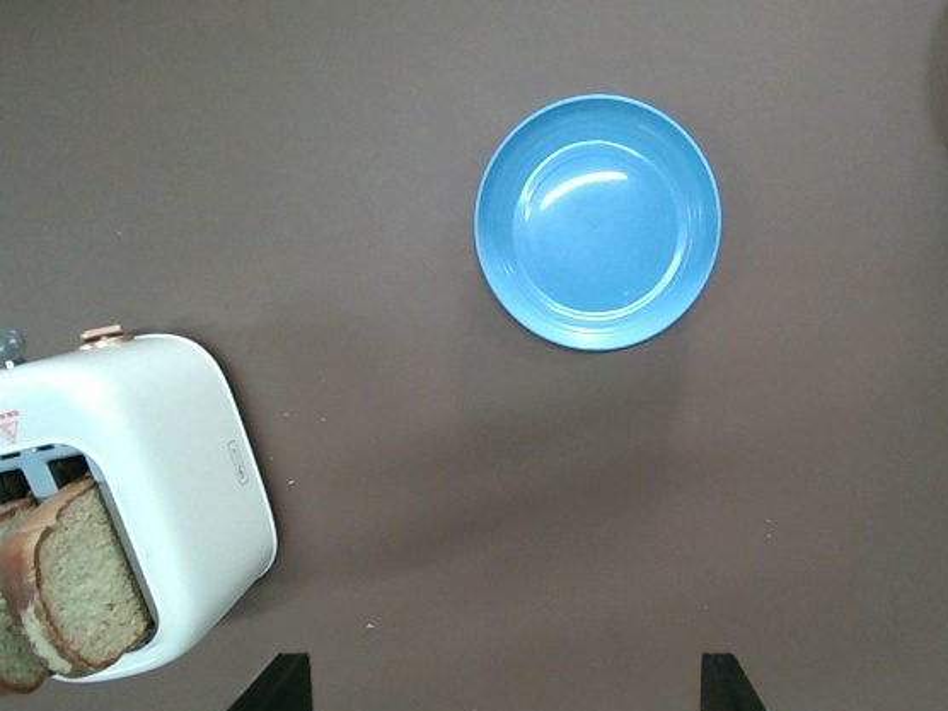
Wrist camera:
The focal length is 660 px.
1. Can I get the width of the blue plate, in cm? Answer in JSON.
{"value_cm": 19.7}
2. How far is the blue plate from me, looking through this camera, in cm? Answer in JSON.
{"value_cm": 54.9}
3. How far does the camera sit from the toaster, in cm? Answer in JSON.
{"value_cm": 43.7}
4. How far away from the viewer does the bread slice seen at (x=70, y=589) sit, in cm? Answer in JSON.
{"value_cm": 38.8}
